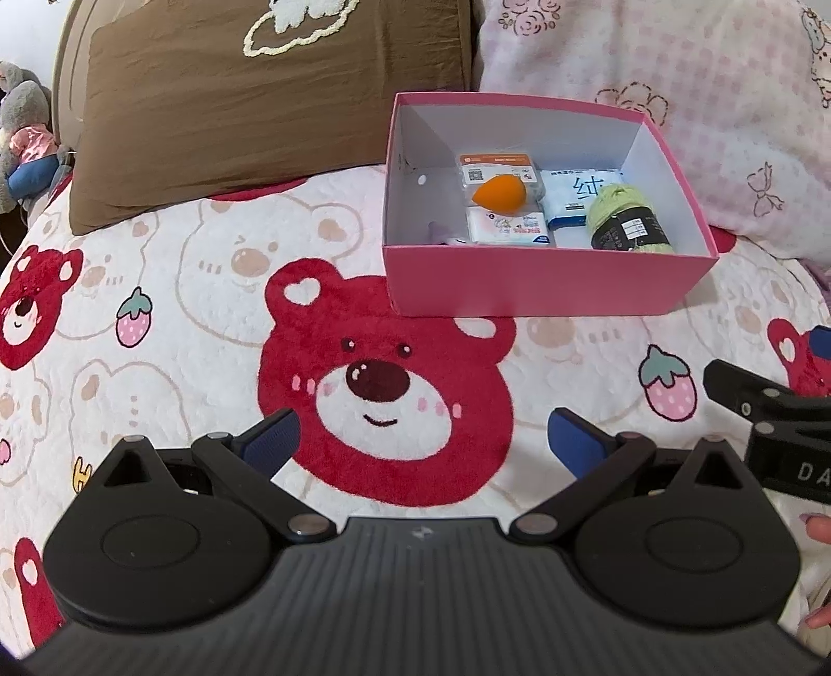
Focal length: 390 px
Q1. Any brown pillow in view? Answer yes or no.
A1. Yes

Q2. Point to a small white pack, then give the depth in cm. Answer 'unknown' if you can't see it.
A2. (x=507, y=226), 36.6 centimeters

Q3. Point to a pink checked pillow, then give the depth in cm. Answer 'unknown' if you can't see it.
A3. (x=675, y=89), 31.0 centimeters

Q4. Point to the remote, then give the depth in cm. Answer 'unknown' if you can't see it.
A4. unknown

